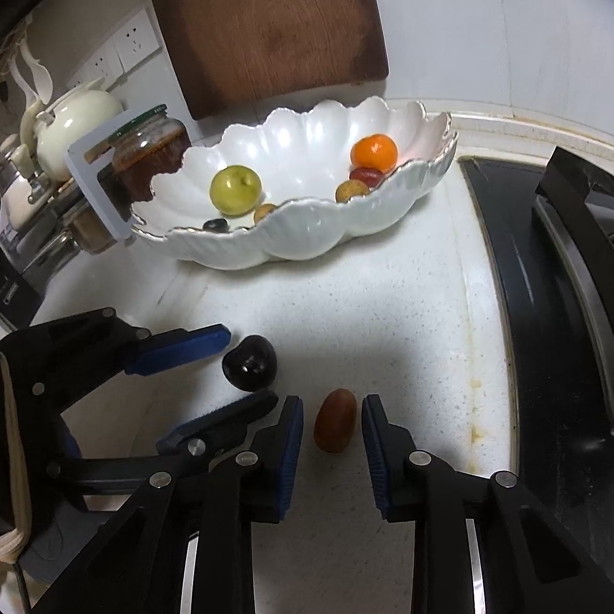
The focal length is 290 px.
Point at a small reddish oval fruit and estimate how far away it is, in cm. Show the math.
Position in the image: (336, 416)
Edge pixels: (326, 451), (346, 389)
Span in the image = sqrt((346 - 326)^2 + (451 - 389)^2) = 65 px
Real span: about 2.9 cm
Distance = focal length * real span / span in the image = 290 * 2.9 / 65 = 12.9 cm
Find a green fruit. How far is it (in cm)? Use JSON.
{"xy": [237, 186], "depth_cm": 22.1}
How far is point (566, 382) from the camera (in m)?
0.109
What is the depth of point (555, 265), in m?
0.153
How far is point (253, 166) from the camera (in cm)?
29.6
